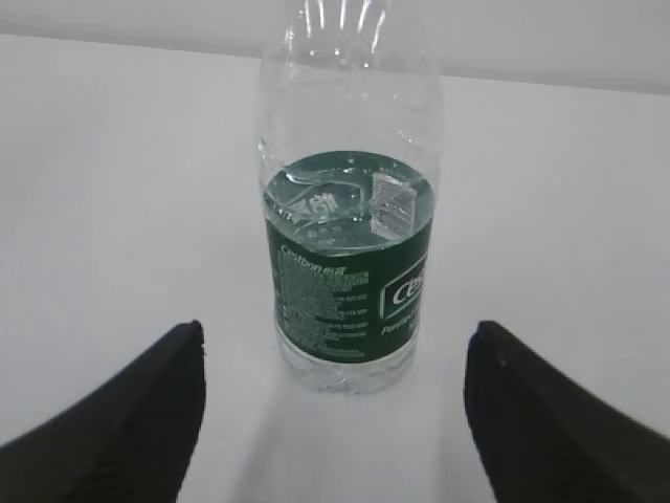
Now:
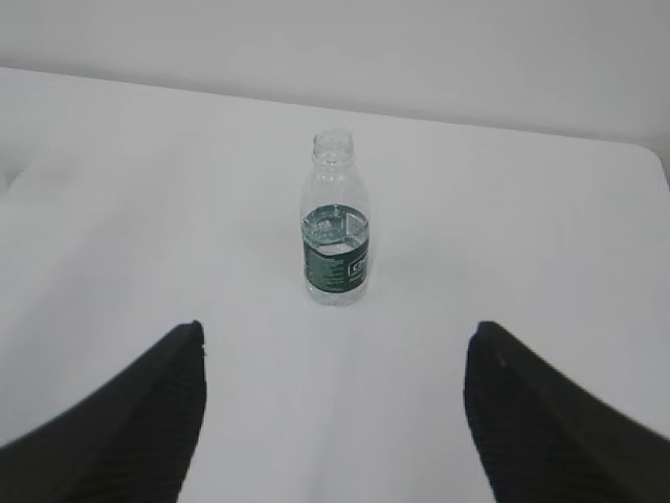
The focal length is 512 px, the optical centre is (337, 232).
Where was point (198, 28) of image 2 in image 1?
out of view
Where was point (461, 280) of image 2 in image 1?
[619, 335]
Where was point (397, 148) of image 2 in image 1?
[445, 119]
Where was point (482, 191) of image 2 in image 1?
[607, 176]
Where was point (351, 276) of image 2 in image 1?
[386, 318]
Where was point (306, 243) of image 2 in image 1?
[273, 231]
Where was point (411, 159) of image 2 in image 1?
[472, 133]
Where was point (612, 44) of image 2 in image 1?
out of view
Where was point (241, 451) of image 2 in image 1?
out of view
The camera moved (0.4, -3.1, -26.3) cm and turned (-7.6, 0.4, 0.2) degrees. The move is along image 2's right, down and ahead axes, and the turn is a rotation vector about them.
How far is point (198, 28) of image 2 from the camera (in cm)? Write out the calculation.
Match in image 1: out of view, so can't triangulate
Depth ≈ 67.5 cm
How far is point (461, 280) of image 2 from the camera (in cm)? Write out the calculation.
Match in image 1: (619, 335)
Lens distortion: small
Without the rotation = (619, 335) rotated by (7.6, -0.4, -0.2) degrees = (610, 265)
Shift in x = 610 − 461 = 149 px
Pixels from centre = 610 − 337 = 273 px
Depth = (focal length × move right − pixels from centre × move ahead) / shift = (512 × 0.4 − 273 × (-26.3)) / 149 = (204.8 − (-7179.9)) / 149 = 7384.7 / 149 = 49.6 cm
